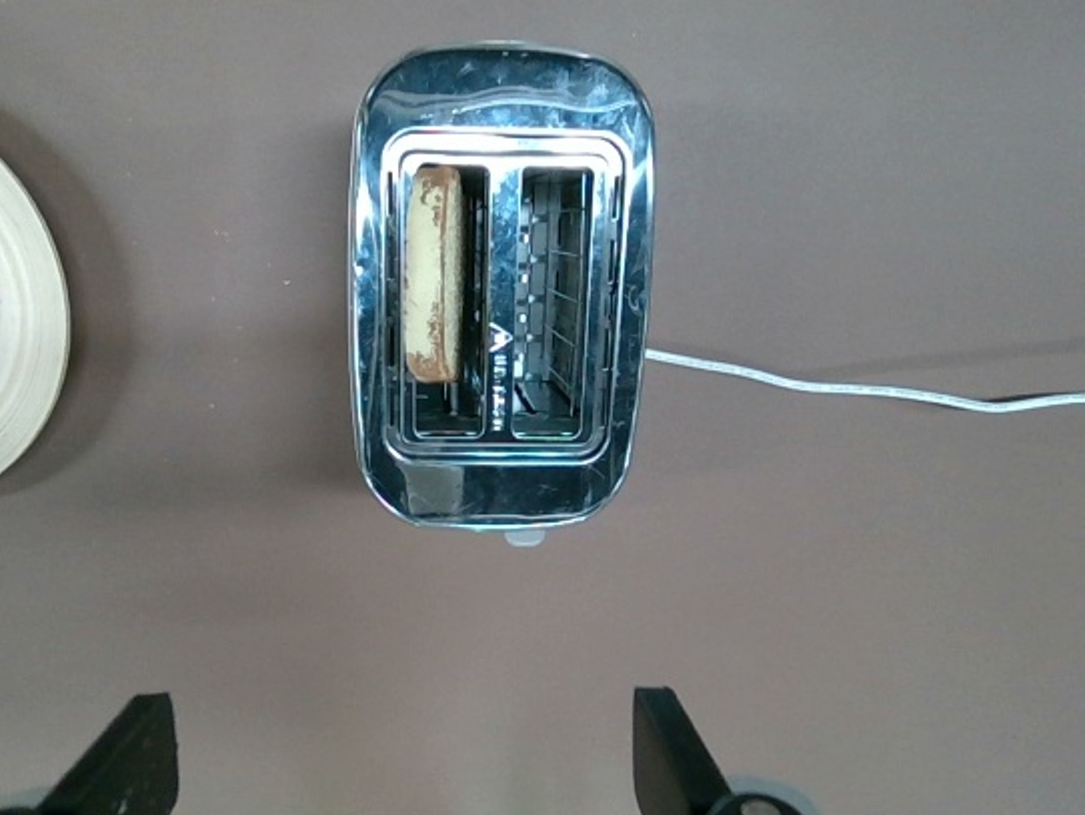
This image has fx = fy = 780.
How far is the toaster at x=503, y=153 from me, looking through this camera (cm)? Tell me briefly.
From the lens, the toaster at x=503, y=153 is about 37.8 cm away.
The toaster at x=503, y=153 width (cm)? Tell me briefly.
From the image, the width of the toaster at x=503, y=153 is estimated at 15.3 cm.
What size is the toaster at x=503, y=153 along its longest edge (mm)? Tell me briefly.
Judging from the image, the toaster at x=503, y=153 is about 246 mm long.
